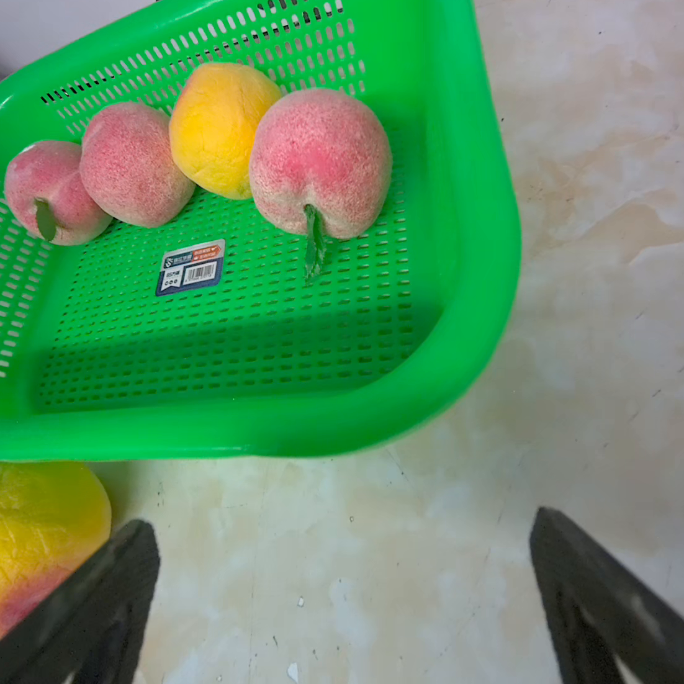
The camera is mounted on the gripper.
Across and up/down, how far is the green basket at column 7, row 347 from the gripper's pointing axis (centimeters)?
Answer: The alignment correction needed for the green basket at column 7, row 347 in gripper coordinates is 25.4 centimeters to the left and 7.8 centimeters down.
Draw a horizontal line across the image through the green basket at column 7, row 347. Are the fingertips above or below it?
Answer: In the image, the fingertips are below the green basket at column 7, row 347.
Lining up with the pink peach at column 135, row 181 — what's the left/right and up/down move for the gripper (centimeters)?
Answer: Approximately 14.0 centimeters to the left and 3.2 centimeters up.
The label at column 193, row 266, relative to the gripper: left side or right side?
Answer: That's left.
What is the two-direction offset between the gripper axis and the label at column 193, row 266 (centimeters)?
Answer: The in-plane displacement from the gripper axis to the label at column 193, row 266 amounts to 11.1 centimeters to the left and 2.3 centimeters down.
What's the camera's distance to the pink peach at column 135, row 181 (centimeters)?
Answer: Looks like 27.6 centimeters.
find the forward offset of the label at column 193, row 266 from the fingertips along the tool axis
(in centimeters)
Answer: 21.6 centimeters or so.
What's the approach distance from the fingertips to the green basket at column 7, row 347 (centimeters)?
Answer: 20.0 centimeters in the pointing direction.
